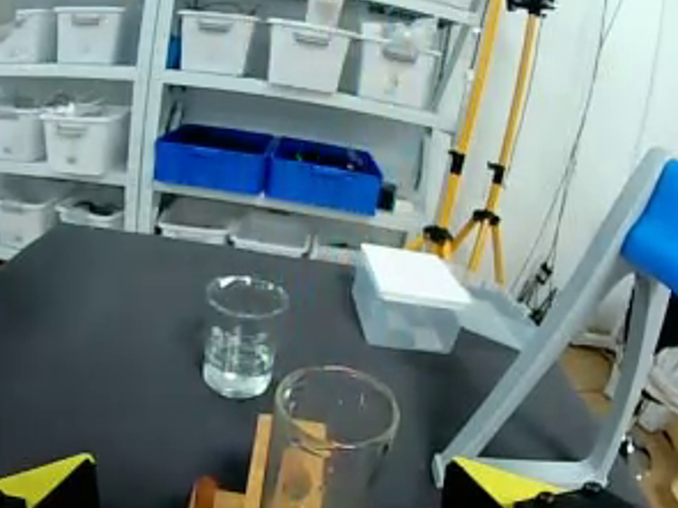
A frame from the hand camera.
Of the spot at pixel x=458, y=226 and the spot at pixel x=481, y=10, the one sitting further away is the spot at pixel x=458, y=226.
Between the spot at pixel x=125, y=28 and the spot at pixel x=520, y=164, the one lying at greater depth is the spot at pixel x=520, y=164.
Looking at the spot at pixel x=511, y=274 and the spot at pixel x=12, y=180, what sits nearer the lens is the spot at pixel x=12, y=180.
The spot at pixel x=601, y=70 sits 2.20 m from the camera.
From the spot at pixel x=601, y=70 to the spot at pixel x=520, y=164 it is 0.73 m.
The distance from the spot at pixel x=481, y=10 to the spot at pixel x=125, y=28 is 1.36 m.
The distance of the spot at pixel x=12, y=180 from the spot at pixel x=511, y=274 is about 2.64 m.
